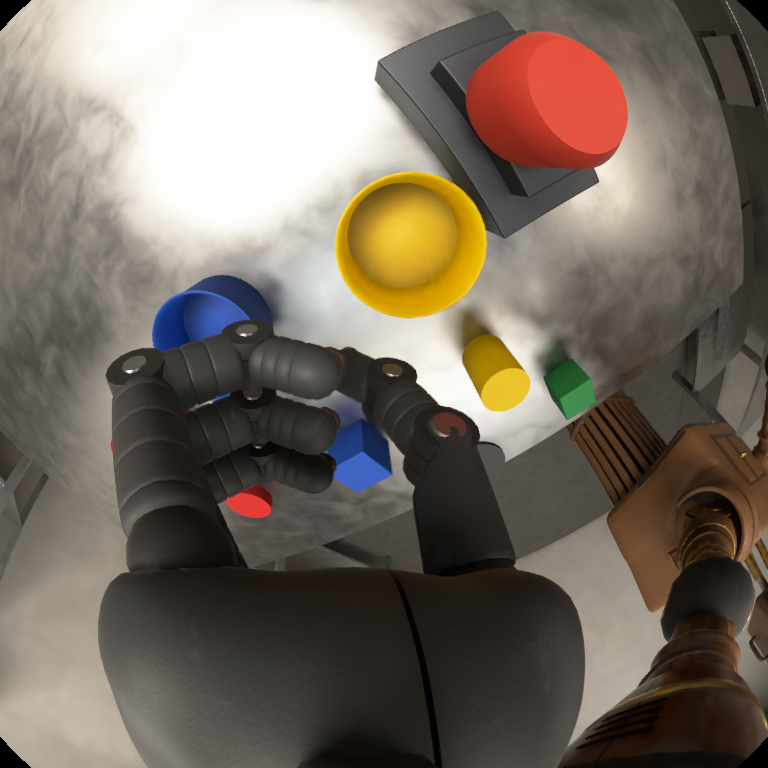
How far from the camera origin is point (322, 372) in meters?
0.080

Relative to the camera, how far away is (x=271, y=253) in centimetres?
27.1

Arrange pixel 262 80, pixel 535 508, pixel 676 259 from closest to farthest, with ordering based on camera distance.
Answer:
1. pixel 262 80
2. pixel 676 259
3. pixel 535 508

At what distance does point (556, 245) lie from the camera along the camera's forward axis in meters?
0.282

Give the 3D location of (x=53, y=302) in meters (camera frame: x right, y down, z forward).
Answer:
(-0.450, -0.111, 0.246)

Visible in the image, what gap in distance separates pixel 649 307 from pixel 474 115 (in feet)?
1.253

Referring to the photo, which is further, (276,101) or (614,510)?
(614,510)

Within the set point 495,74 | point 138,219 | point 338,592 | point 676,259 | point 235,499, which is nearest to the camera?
point 338,592

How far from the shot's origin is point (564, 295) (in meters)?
0.318

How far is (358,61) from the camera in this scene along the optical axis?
168 mm

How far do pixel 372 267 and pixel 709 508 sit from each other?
26.25 inches

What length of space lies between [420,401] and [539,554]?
399.0 cm

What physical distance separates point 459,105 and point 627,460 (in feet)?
2.889

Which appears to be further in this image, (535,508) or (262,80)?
(535,508)

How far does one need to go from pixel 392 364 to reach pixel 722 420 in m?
2.396

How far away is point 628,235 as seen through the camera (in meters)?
0.271

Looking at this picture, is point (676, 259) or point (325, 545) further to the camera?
point (325, 545)

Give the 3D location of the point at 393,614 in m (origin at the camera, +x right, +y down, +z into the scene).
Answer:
(0.001, 0.026, 0.028)

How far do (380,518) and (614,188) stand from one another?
2.074 feet

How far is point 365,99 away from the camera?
0.192 m

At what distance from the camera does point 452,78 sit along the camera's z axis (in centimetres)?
13.3

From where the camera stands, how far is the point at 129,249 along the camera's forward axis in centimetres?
23.9

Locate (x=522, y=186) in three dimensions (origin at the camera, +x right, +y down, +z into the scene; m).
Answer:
(0.100, -0.143, 0.181)
